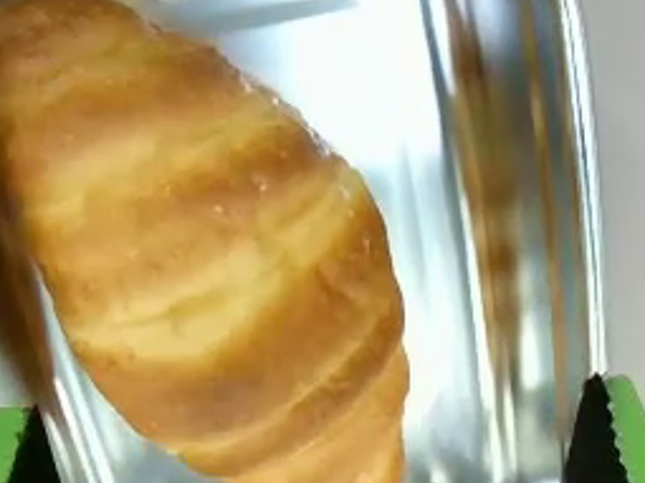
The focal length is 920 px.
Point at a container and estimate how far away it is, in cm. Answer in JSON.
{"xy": [547, 61], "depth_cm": 15.6}
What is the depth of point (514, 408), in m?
0.22
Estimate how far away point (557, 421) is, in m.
0.19
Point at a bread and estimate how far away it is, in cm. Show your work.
Position in the image: (190, 261)
Edge pixels: (85, 370), (317, 137)
Span in pixels = sqrt((317 - 85)**2 + (370 - 137)**2) = 329 px
Real span ~ 6.4 cm
Distance from the camera = focal length * real span / span in pixels = 920 * 6.4 / 329 = 17.9 cm
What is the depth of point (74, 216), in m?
0.17
